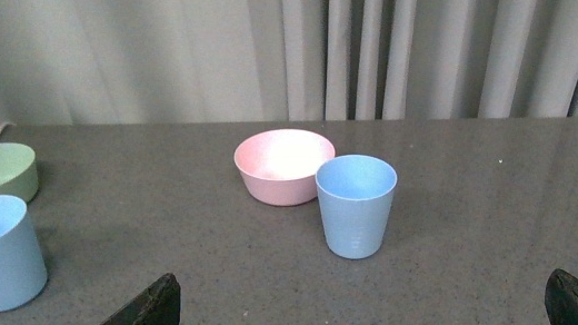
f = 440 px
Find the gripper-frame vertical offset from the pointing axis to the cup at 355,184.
Down 158 mm
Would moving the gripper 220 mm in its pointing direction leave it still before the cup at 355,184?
Yep
